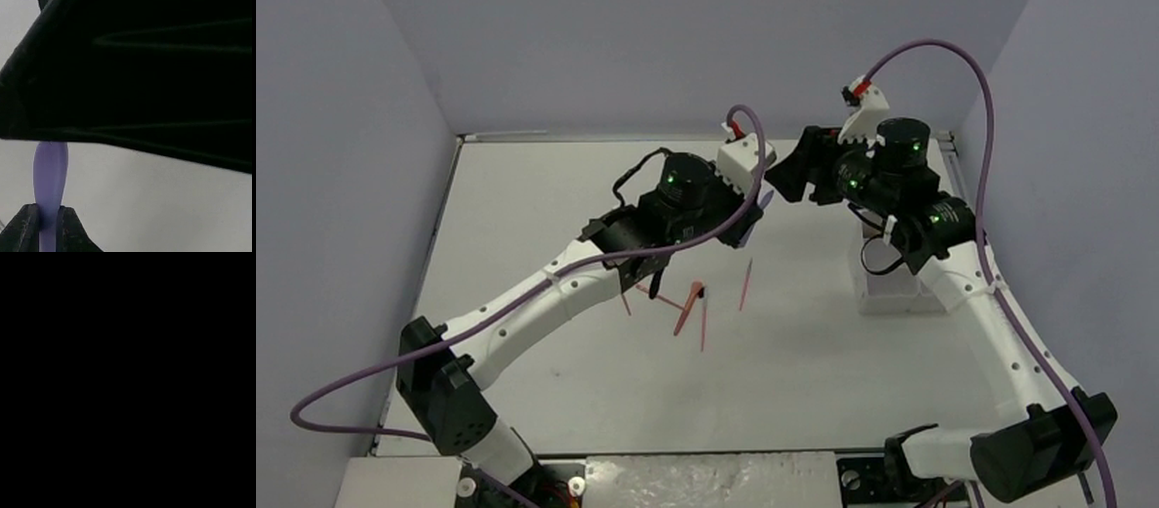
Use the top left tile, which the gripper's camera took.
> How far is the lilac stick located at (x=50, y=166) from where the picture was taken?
14.3 centimeters
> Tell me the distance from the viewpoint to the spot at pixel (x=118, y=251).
41.2 centimeters
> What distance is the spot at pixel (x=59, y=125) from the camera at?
8.3 centimeters
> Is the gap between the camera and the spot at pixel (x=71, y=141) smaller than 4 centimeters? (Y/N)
N
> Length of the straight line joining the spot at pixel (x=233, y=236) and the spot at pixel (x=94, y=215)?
16.2 centimeters
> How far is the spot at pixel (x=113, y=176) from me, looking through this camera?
45.0 centimeters
